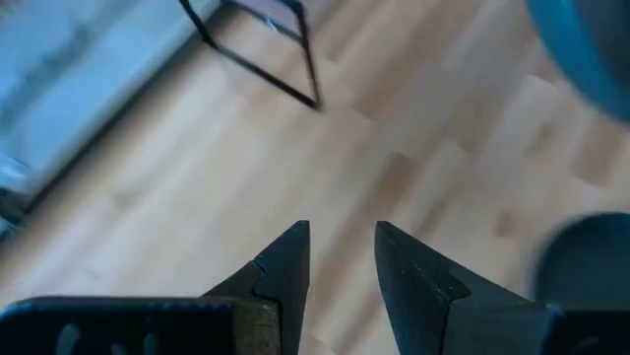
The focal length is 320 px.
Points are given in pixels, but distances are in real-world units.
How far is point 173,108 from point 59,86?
0.19 meters

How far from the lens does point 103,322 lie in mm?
35

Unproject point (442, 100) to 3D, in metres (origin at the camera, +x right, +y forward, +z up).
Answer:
(0.165, 0.417, 0.105)

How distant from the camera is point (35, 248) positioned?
389 mm

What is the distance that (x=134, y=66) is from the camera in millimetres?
475

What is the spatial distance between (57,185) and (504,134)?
1.884ft

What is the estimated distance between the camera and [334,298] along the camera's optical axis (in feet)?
1.15

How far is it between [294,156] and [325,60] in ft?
0.49

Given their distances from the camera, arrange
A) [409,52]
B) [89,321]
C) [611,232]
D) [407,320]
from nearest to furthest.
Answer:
[89,321]
[407,320]
[611,232]
[409,52]

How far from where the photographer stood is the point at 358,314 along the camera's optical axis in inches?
13.56

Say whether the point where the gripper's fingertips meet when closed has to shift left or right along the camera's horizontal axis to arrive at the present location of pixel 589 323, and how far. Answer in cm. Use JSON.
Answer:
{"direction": "right", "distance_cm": 2.1}

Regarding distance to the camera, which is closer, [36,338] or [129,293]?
[36,338]

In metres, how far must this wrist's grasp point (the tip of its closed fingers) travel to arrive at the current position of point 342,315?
0.27

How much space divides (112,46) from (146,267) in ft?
1.12

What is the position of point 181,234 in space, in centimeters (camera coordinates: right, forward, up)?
(-16.4, 38.4, -6.5)

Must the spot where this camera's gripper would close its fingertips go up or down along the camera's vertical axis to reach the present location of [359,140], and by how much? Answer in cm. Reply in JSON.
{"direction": "up", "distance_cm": 6.9}

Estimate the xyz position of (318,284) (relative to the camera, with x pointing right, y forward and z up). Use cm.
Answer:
(0.1, 35.6, -11.6)

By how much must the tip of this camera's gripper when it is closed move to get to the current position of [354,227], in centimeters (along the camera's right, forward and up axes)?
(3.4, 26.4, -3.6)

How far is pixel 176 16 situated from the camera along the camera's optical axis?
0.49m

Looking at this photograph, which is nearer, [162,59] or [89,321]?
[89,321]

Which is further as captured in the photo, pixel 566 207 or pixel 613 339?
pixel 566 207

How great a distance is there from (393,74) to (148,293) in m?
0.41

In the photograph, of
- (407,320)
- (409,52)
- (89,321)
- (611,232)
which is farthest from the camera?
(409,52)

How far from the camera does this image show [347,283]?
0.35 m

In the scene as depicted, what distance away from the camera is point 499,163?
0.39m

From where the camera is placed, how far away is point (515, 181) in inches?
14.86

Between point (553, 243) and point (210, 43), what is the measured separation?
20.02 inches
